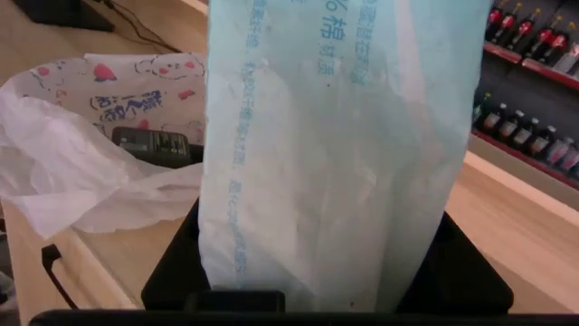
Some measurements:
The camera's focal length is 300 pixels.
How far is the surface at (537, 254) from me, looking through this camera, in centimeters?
Approximately 49.9cm.

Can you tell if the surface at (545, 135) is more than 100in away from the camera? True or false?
False.

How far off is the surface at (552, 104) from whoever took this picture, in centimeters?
Approximately 169.1cm.

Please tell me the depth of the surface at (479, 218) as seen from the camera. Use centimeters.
Approximately 53.0cm.

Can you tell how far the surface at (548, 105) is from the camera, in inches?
Approximately 66.9in.

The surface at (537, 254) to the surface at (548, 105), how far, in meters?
Approximately 1.681m.

